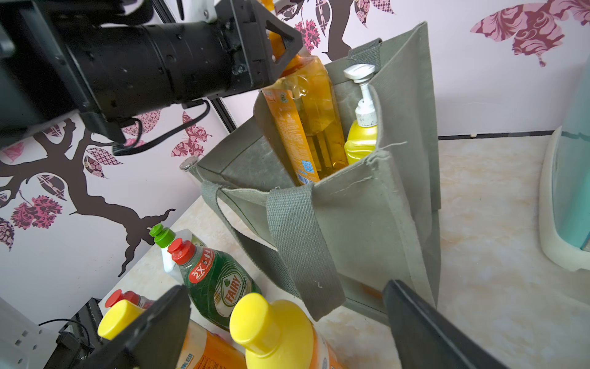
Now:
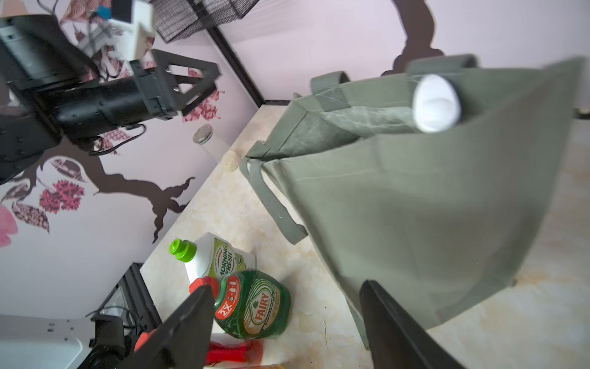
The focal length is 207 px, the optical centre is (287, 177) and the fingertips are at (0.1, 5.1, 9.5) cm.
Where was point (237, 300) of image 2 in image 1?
[210, 266]
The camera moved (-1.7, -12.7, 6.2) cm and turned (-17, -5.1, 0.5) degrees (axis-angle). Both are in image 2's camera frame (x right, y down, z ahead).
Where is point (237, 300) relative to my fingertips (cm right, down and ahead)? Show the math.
Same point in image 1: (210, 266)
Lens distortion: small
Corrected for the turn = (210, 266) rotated by (17, 5.1, -0.5) degrees = (236, 199)
Shift in y = 199 - 300 = -101 px
Pixels from centre = 199 - 177 = 22 px
Depth = (focal length × move down - pixels from centre × move ahead) / shift = (207 × (-12.7) - 22 × 6.2) / (-101) = (-2628.9 - 136.4) / (-101) = -2765.3 / (-101) = 27.4 cm
Right of the camera ≈ -6.7 cm
Down from the camera ≈ 15.2 cm
From the fingertips = (right, down, depth) - fingertips = (-6.7, 15.2, 27.4) - (0.1, 5.1, 9.5) = (-6.8, 10.1, 17.9) cm
Between the fingers? no
